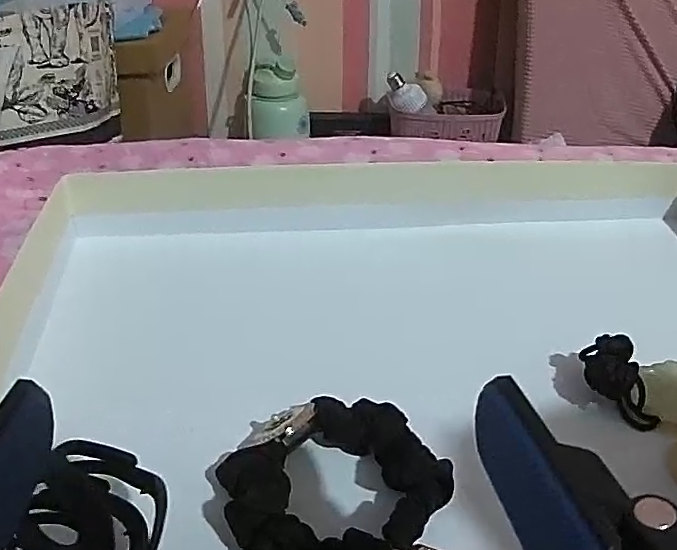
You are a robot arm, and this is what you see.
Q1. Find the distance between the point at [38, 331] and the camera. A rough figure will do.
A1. 22 centimetres from the camera.

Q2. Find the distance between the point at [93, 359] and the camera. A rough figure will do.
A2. 21 centimetres from the camera.

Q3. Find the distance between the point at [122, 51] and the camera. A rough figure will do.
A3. 70 centimetres from the camera.

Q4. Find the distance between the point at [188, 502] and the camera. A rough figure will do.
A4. 17 centimetres from the camera.

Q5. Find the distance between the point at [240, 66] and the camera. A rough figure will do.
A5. 99 centimetres from the camera.

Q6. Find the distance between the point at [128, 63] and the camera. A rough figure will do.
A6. 72 centimetres from the camera.

